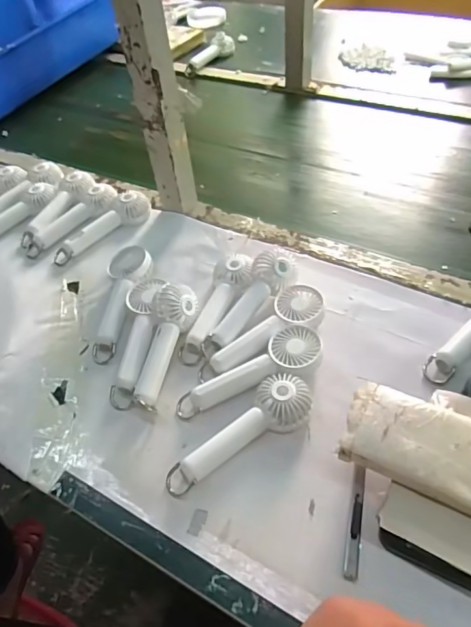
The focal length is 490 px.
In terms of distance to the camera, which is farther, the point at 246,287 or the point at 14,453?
the point at 246,287

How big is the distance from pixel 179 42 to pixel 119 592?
126.9cm

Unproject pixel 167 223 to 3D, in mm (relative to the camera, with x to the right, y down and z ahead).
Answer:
(-99, -131, 715)

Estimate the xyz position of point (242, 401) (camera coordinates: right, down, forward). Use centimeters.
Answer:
(0.7, 9.0, 50.0)

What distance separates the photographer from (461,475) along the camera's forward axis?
0.391 m

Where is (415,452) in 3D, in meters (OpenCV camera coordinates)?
(0.150, 0.115, 0.404)

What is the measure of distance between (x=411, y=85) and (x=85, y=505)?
3.133 ft

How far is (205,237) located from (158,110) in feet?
0.571

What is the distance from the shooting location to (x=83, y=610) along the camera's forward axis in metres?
1.042

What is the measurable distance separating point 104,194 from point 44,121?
0.383 metres

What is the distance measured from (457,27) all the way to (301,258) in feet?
2.666

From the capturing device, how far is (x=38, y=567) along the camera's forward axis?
1.097 meters

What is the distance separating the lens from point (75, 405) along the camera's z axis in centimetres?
53.5

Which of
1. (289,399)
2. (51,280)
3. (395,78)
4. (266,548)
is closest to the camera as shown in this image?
(266,548)

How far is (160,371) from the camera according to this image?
0.529 metres

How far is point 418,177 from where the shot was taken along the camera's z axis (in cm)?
76.1

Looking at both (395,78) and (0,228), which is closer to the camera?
(0,228)

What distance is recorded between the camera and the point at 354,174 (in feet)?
2.563

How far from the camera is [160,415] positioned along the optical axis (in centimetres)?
51.1

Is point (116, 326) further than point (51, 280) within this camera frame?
No

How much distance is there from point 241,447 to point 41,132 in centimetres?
81.5

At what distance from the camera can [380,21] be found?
1161 mm

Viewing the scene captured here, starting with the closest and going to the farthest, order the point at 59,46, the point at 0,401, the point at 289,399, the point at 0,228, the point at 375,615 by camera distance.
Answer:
the point at 375,615 < the point at 289,399 < the point at 0,401 < the point at 0,228 < the point at 59,46
